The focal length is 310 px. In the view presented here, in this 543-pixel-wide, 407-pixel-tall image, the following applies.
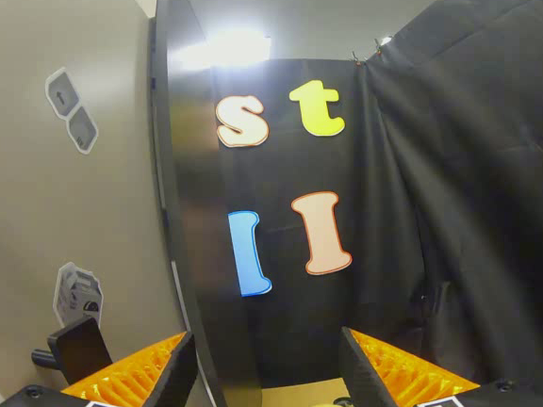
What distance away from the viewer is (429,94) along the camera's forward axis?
0.766m

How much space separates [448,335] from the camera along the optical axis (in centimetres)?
69.9

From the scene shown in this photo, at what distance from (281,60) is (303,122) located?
359 mm

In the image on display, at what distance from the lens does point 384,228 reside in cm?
94.5

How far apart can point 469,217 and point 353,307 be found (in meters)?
0.491

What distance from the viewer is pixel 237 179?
0.907 meters

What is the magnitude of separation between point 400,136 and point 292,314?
74.4 cm

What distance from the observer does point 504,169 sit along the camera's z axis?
1.758 feet

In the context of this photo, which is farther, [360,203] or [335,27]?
[335,27]

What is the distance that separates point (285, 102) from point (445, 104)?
1.830 feet

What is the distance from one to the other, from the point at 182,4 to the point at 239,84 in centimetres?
70.4

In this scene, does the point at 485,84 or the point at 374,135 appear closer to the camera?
the point at 485,84

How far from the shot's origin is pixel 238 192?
2.940 ft

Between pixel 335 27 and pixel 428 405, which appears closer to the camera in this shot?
pixel 428 405

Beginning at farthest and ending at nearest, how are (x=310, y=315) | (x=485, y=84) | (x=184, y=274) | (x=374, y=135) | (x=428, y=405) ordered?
(x=374, y=135) > (x=310, y=315) > (x=485, y=84) > (x=184, y=274) > (x=428, y=405)

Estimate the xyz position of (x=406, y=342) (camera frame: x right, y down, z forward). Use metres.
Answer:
(0.455, 0.520, 0.827)

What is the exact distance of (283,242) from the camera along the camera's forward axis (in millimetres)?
885

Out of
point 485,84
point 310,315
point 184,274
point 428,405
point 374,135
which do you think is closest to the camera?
point 428,405

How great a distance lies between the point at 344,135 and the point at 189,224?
2.843 feet

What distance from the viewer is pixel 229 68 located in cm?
105.6

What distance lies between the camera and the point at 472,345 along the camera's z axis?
1.939 feet

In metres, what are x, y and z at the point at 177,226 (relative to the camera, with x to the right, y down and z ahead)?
(-0.088, 0.024, 0.270)

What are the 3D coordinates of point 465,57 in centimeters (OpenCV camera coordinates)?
(52.7, -45.1, 59.6)
